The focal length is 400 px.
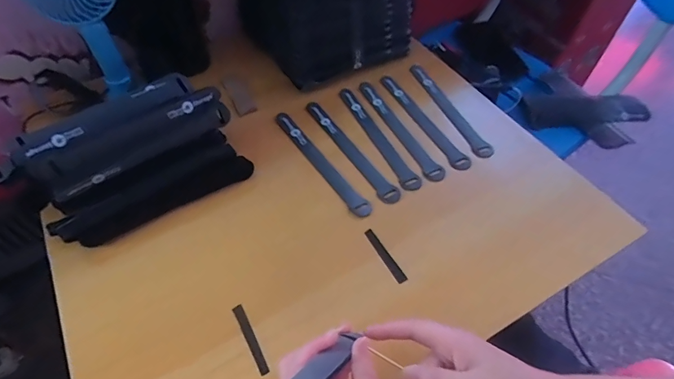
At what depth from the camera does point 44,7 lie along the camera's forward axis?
50.3 cm

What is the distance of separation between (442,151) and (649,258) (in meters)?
1.088

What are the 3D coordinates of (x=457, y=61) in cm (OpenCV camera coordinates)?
(24.0, -25.7, 81.3)

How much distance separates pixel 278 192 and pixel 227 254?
9.4 centimetres

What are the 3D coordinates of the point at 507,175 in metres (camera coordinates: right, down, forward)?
(0.235, -0.020, 0.561)

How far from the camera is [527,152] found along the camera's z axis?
1.896 ft

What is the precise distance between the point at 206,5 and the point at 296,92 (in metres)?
0.258

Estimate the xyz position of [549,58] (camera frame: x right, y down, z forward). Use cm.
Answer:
(90.5, -55.9, 173.8)

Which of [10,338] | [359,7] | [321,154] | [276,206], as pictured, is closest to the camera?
[276,206]

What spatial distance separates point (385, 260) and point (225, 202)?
0.202m

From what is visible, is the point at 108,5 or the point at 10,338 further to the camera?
the point at 10,338

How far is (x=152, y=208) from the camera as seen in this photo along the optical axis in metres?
0.476

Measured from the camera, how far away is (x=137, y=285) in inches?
17.03

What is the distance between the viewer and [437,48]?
0.841 metres

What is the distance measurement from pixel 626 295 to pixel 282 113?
3.635 ft

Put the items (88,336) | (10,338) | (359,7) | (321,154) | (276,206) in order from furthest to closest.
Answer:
(10,338), (359,7), (321,154), (276,206), (88,336)

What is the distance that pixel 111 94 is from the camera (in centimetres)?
60.7

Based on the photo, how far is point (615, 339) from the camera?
1032 mm

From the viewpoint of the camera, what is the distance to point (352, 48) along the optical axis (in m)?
0.631

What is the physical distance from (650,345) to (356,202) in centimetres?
106.3

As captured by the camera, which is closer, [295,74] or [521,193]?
[521,193]

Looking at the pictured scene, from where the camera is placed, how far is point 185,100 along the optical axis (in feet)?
1.591

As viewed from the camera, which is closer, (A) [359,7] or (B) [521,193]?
(B) [521,193]
